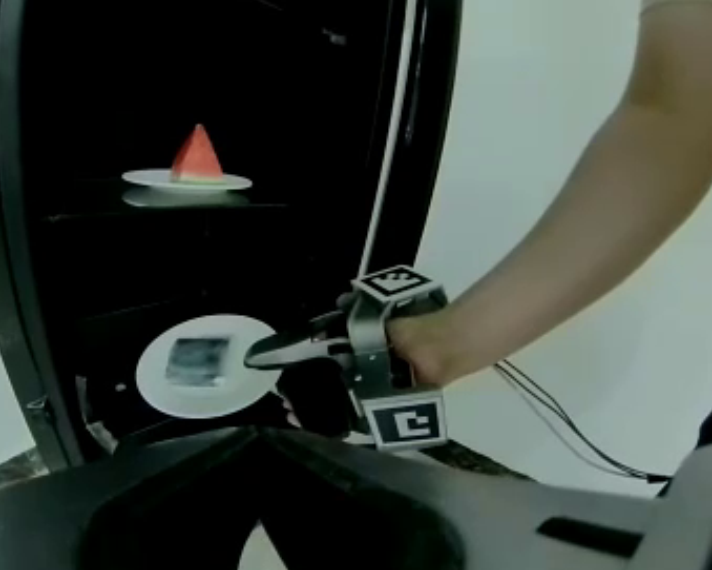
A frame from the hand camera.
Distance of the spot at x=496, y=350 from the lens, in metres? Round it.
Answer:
0.25
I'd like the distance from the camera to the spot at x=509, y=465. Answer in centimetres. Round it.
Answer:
80
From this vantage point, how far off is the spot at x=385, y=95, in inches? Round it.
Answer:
13
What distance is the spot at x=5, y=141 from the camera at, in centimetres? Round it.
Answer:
9
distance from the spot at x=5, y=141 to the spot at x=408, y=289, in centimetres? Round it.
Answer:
30
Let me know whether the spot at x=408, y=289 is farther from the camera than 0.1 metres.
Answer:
yes
